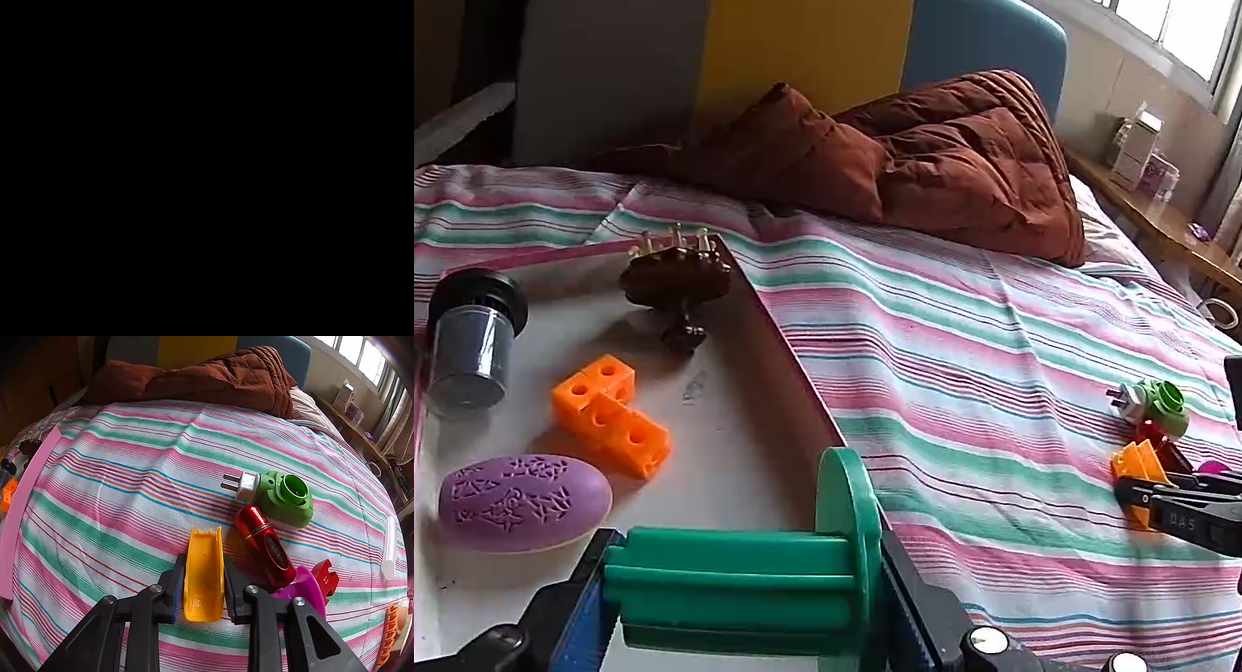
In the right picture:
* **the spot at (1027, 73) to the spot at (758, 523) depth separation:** 71 centimeters
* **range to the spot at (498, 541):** 15 centimeters
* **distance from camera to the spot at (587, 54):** 79 centimeters
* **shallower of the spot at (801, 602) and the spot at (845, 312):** the spot at (801, 602)
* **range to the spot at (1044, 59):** 91 centimeters
